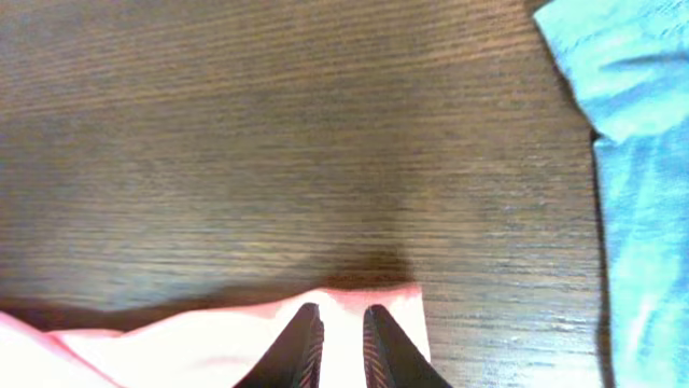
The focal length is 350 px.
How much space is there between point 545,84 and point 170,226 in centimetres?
15.7

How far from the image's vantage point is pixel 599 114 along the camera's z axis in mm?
105

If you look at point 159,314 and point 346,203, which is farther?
point 159,314

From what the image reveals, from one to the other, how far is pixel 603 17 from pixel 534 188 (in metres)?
0.05

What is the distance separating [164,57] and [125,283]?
105 millimetres

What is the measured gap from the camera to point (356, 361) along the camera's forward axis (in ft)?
0.43

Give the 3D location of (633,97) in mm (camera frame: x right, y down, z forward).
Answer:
(86, -28, 101)

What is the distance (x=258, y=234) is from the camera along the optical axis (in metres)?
0.14

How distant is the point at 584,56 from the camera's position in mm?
105

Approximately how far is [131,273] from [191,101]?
8.5 cm

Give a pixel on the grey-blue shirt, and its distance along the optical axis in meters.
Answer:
[641, 162], 0.102 meters

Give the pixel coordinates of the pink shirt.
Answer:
[215, 350]

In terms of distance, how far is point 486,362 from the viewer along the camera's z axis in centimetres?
12.3

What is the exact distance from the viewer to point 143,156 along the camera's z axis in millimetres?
156

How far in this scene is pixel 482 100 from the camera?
118mm

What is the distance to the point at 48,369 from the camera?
157 millimetres

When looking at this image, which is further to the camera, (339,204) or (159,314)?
(159,314)

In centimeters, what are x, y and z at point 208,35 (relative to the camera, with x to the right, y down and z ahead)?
(-5.5, -6.5, 14.4)
